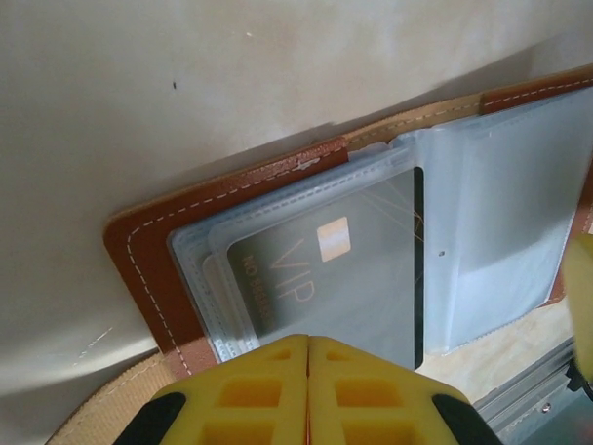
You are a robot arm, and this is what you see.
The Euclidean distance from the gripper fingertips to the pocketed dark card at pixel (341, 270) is 2 centimeters.
